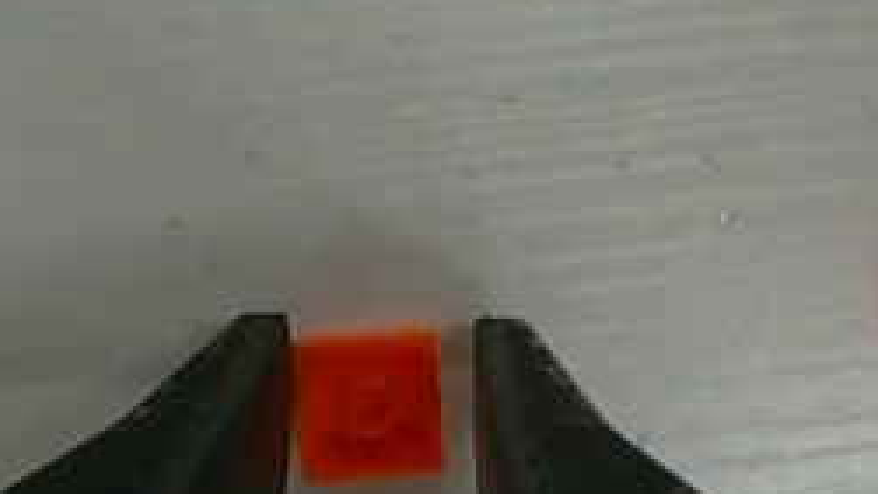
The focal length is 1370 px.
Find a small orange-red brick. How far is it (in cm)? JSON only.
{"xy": [369, 401], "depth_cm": 15.3}
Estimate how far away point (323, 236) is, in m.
0.154
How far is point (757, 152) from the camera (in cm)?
15.6
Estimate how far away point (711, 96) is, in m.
0.155
